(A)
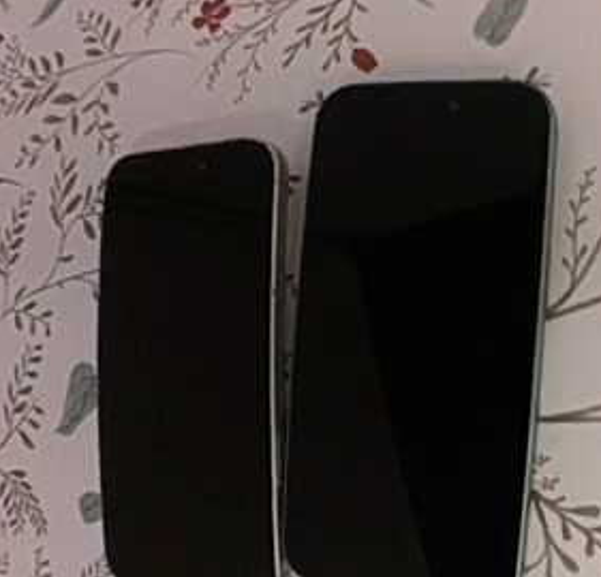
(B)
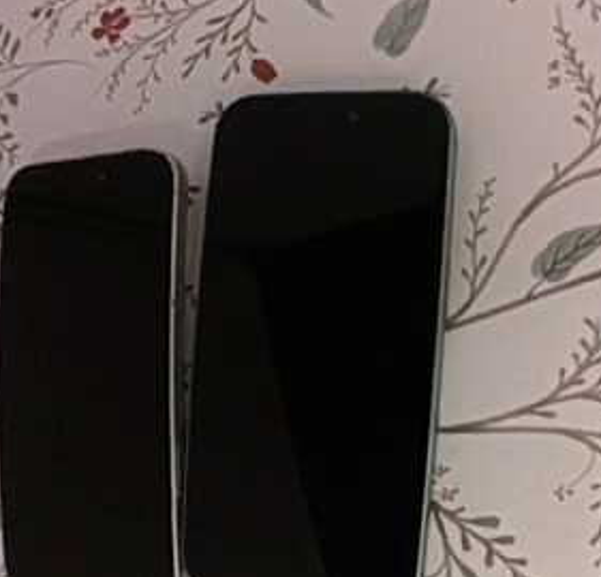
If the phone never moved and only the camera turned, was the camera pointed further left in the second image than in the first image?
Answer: No
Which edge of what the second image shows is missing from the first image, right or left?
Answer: Right
